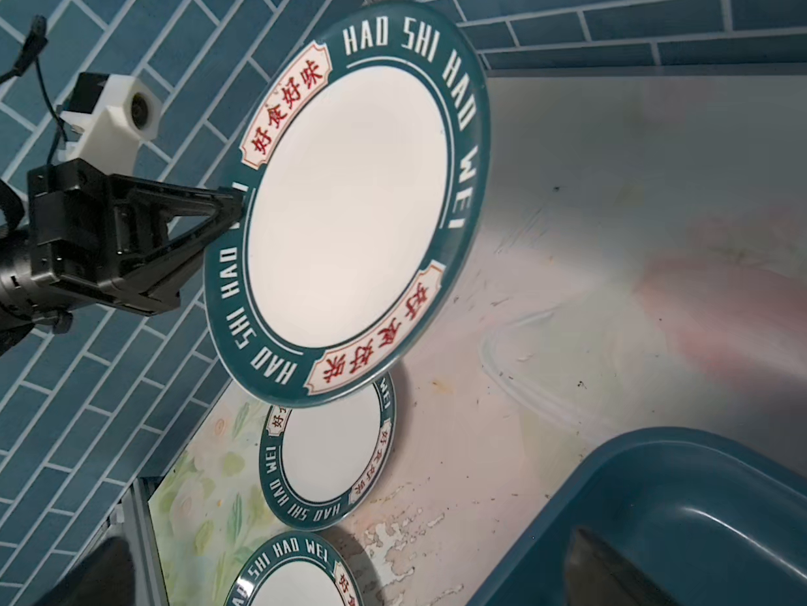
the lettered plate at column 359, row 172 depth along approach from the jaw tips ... 15 centimetres
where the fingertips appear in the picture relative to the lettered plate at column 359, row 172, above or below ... Below
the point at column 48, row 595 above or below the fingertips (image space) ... Below
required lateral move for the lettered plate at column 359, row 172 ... Right
